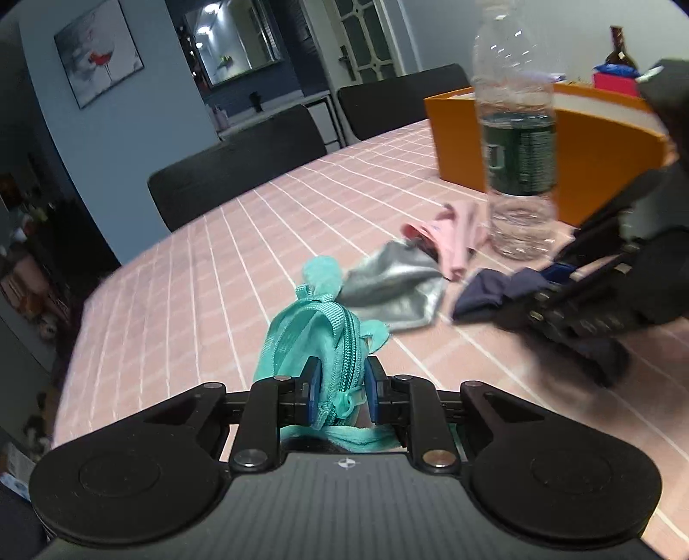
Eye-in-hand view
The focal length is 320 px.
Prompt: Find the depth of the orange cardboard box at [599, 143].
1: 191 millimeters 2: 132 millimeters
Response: 1

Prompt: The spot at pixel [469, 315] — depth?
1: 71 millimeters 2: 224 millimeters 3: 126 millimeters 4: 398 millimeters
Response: 2

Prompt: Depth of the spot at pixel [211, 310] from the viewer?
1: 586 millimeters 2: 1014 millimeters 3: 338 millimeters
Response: 3

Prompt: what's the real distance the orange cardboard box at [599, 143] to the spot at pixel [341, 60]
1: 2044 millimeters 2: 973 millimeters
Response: 1

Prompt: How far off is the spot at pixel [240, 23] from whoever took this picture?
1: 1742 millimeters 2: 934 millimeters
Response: 1

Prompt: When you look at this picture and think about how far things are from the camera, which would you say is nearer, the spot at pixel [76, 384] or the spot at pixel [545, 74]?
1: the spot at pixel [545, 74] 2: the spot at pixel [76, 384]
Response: 1

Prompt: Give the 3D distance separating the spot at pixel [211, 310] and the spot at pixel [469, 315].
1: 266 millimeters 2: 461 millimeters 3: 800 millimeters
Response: 1

